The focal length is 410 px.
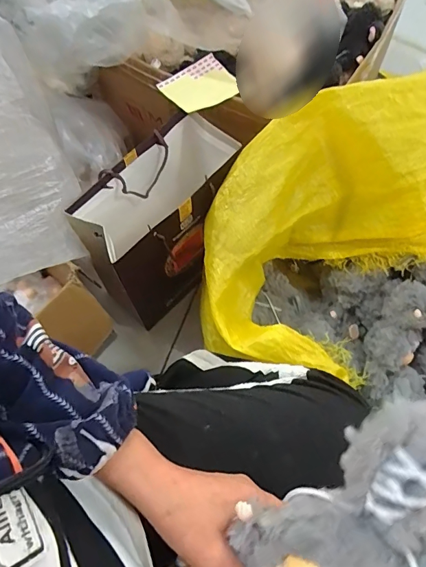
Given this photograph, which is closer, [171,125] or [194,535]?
[194,535]

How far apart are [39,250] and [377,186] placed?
18.98 inches

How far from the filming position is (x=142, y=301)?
745mm

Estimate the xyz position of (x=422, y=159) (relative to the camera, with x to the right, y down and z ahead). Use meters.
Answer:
(0.288, -0.170, 0.566)

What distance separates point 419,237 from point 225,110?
0.372 metres

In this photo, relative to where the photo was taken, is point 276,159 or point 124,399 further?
point 276,159

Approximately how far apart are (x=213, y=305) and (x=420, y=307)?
31.9 centimetres

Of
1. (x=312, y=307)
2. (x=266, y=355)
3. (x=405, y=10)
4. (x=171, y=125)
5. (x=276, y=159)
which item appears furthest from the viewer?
(x=405, y=10)

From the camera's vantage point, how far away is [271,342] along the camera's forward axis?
1.767 feet

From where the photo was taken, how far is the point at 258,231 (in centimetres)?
58.8

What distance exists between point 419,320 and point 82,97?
0.726 m

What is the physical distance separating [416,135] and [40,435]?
0.580 metres

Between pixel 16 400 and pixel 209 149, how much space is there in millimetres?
542

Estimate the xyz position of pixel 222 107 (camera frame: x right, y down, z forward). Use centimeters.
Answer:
(1.6, -29.5, 69.0)

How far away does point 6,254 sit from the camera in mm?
465

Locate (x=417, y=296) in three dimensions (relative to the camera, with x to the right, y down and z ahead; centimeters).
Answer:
(31.0, 1.9, 62.6)

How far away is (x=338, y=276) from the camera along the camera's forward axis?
71.2 cm

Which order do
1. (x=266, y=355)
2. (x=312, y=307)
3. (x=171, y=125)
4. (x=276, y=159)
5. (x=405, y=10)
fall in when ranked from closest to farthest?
1. (x=266, y=355)
2. (x=276, y=159)
3. (x=171, y=125)
4. (x=312, y=307)
5. (x=405, y=10)

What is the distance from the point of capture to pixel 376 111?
1.960 feet

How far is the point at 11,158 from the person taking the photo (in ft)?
1.489

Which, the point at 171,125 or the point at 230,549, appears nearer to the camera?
the point at 230,549

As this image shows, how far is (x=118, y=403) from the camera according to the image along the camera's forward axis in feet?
0.979

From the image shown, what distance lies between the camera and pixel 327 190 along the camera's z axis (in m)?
0.650
